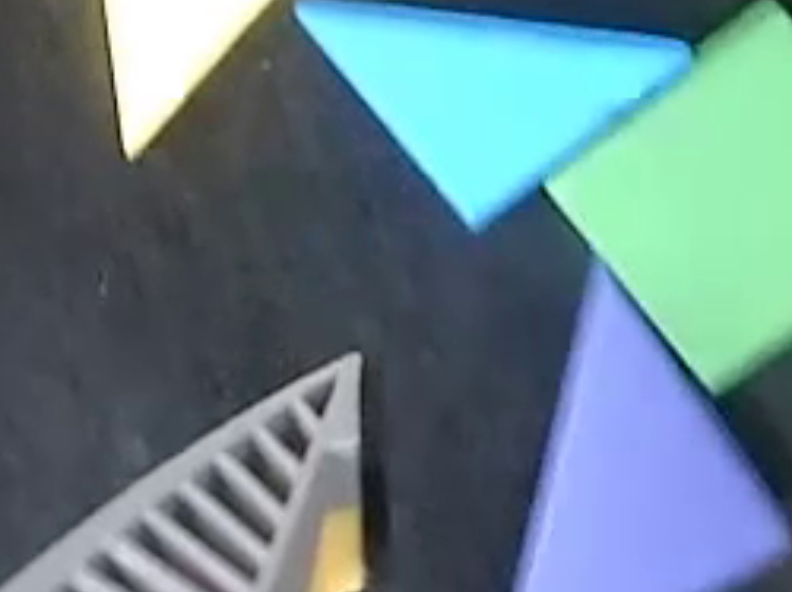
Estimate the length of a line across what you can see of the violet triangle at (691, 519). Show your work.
True size: about 3.2 cm
Edges: (540, 483), (786, 542)
Size in pixels = sqrt((786 - 540)^2 + (542 - 483)^2) = 253 px
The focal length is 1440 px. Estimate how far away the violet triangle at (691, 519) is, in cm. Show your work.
Depth = focal length * true size / size in pixels = 1440 * 3.2 / 253 = 18.2 cm
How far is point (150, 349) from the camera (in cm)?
19.0
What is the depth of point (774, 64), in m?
0.16
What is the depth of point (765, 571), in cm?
19.6
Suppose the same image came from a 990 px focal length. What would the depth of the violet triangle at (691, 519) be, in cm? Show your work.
Depth = focal length * true size / size in pixels = 990 * 3.2 / 253 = 12.5 cm
